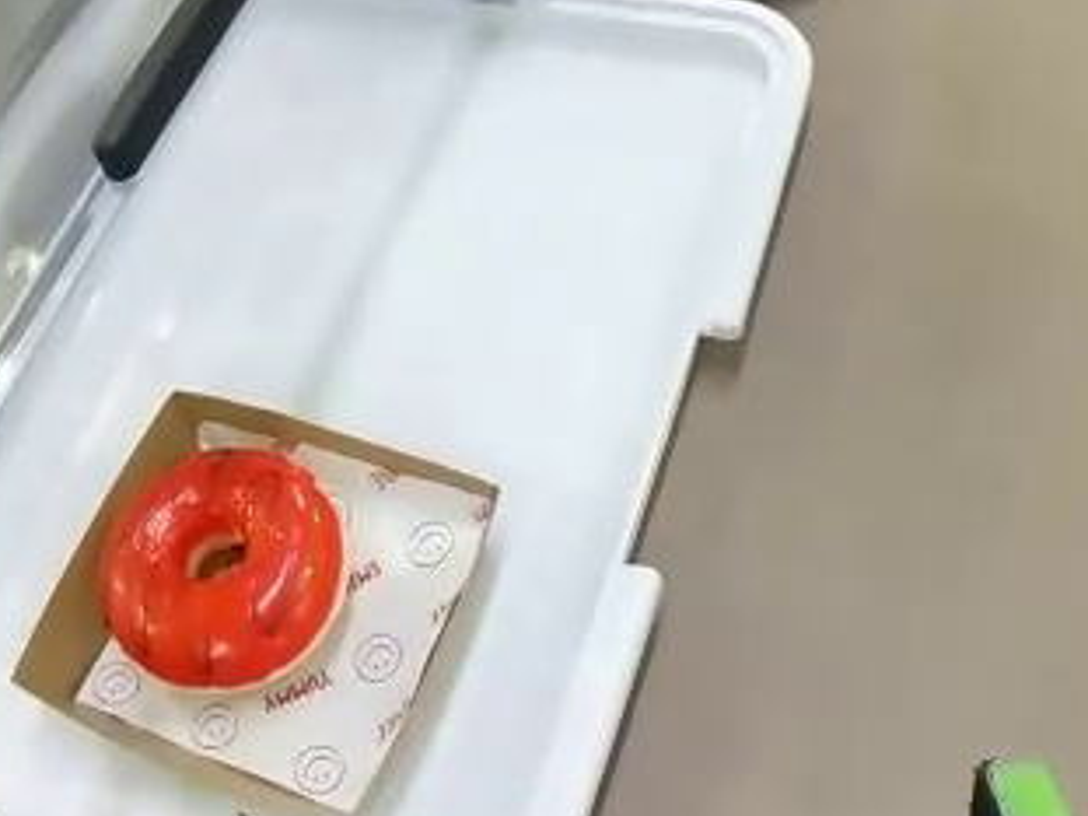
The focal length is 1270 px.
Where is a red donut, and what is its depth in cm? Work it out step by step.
Location: (225, 558)
Edge pixels: (103, 569), (341, 569)
Apparent size = 341 - 103 = 238 px
Real size: about 8.2 cm
Distance = focal length * real size / apparent size = 1270 * 8.2 / 238 = 43.8 cm
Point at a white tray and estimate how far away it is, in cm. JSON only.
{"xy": [498, 229], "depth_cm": 52.4}
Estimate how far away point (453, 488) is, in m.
0.460
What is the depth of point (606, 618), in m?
0.428
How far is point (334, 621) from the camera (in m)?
0.424
